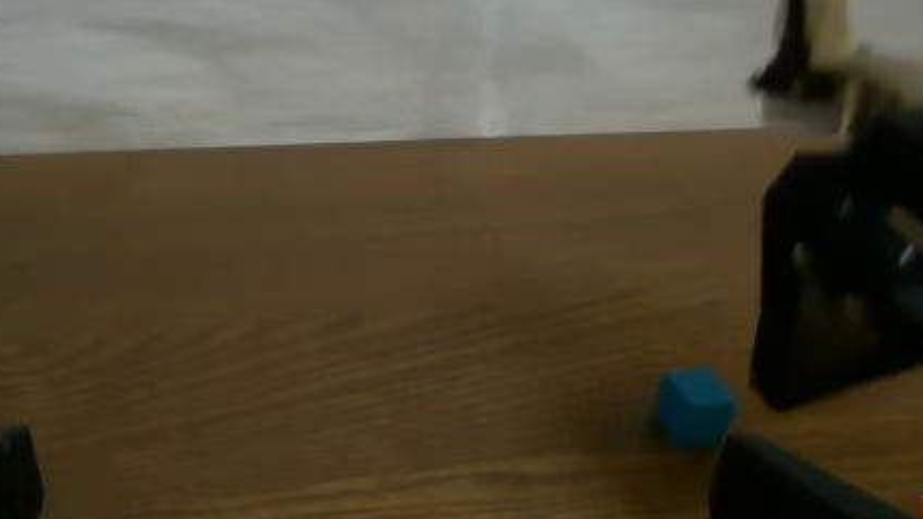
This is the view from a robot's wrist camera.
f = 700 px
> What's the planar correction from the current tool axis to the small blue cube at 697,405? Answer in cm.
right: 14.5 and down: 15.6
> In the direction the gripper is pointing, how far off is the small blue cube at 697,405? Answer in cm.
19.7
